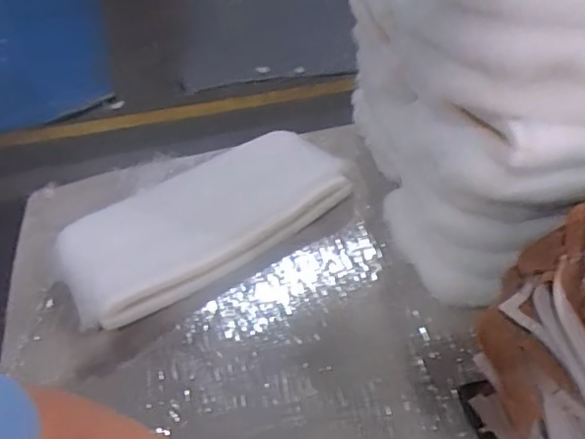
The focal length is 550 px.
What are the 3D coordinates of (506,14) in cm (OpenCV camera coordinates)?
(20.2, -19.3, 51.7)

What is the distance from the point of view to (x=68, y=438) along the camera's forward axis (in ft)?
1.255

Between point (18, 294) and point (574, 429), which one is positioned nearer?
point (574, 429)

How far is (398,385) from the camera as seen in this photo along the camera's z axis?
2.419 feet

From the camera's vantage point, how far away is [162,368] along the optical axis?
29.35 inches

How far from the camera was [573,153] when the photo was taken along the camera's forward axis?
1.917 ft

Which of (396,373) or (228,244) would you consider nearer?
(396,373)

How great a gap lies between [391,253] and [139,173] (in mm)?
480

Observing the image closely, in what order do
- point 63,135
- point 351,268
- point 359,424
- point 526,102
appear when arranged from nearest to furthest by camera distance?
point 526,102 < point 359,424 < point 351,268 < point 63,135

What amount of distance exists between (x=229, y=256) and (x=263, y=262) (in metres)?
0.058

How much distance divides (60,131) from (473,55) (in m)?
2.245

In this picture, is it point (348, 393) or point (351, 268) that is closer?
point (348, 393)

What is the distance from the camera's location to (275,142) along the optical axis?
1.012 meters

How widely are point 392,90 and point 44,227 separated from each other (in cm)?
63.3

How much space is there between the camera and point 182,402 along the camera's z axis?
0.720 metres

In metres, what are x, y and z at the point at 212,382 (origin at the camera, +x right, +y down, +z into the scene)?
(-0.108, 0.218, 0.744)

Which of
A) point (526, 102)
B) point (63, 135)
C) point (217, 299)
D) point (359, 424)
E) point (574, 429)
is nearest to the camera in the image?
point (574, 429)

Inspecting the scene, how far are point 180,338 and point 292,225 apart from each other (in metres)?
0.250

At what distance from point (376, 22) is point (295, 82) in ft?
6.547

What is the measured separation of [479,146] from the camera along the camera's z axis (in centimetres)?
62.7

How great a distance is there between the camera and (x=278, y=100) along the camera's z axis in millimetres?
2589

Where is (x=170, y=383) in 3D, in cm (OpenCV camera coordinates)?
(-16.1, 21.6, 73.3)

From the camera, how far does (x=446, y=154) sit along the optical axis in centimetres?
67.5
